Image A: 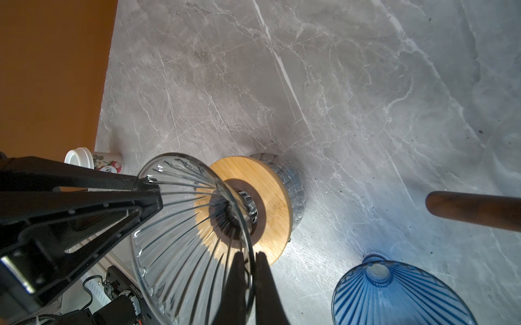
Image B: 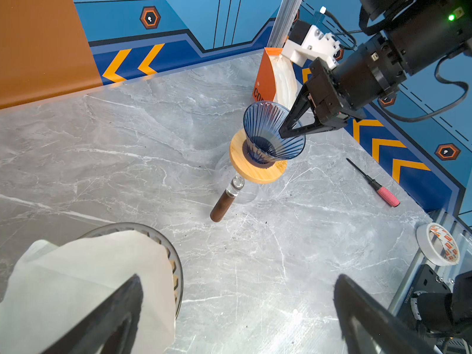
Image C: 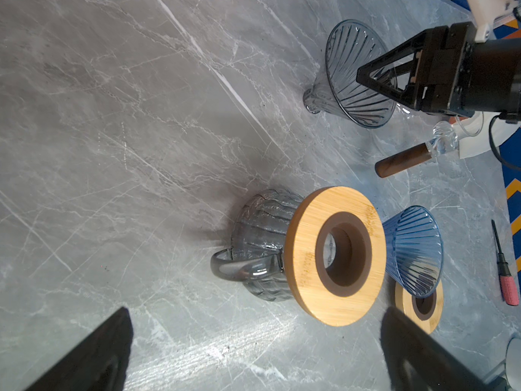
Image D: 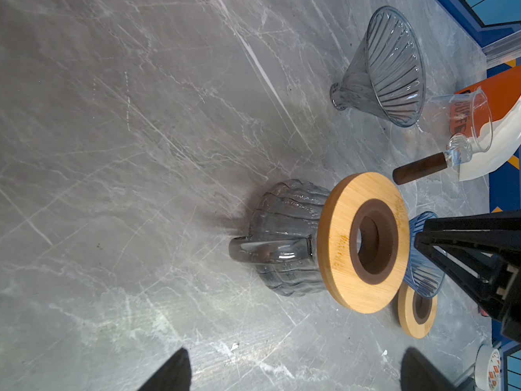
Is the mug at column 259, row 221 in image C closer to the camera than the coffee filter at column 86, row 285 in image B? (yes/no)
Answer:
No.
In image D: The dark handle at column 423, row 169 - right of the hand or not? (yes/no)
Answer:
Yes.
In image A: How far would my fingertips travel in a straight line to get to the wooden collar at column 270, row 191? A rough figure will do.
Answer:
6 centimetres.
